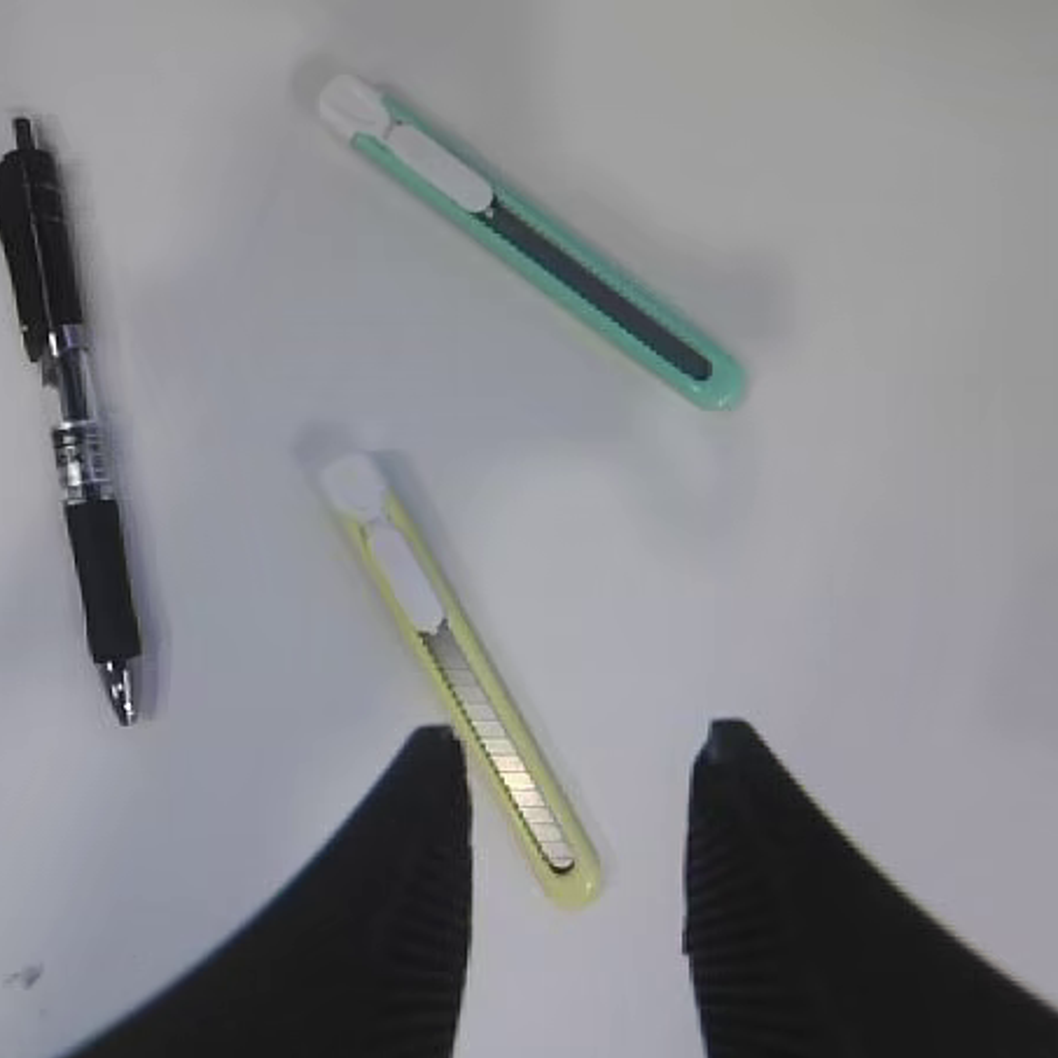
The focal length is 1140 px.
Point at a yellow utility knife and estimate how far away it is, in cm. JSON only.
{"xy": [437, 631], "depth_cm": 28.3}
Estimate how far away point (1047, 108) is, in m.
0.32
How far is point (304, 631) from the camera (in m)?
0.29
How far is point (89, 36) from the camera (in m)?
0.29
